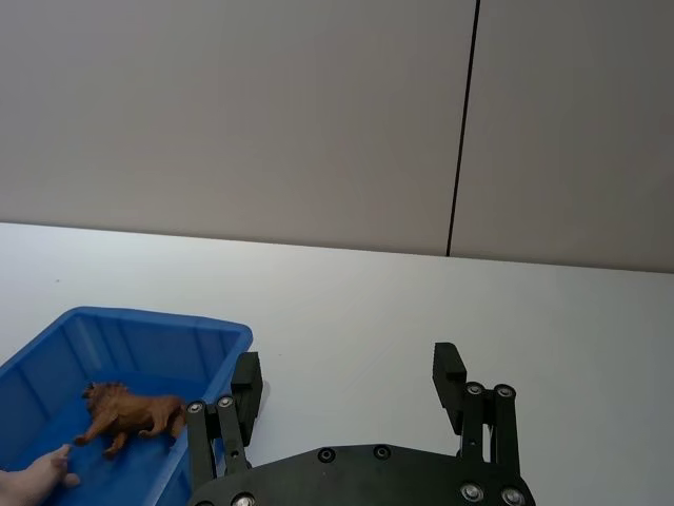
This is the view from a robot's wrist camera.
(1) the depth at the lion at column 127, row 409?
A. 331 mm B. 202 mm
Solution: A. 331 mm
(2) I need to know which of the pig at column 32, row 480 and pixel column 415, row 250 is farther from the camera.
A. pixel column 415, row 250 B. the pig at column 32, row 480
Solution: A. pixel column 415, row 250
(3) Looking at this photo, would you say pixel column 173, row 407 is nearer to the camera than pixel column 198, row 96?
A. No B. Yes
Solution: B. Yes
(4) How far does the camera sit from pixel column 199, row 393?
A. 807 mm B. 376 mm C. 1731 mm
Solution: B. 376 mm
(5) Which one's further back, pixel column 40, row 440 or pixel column 387, row 283?
A. pixel column 387, row 283 B. pixel column 40, row 440
Solution: A. pixel column 387, row 283
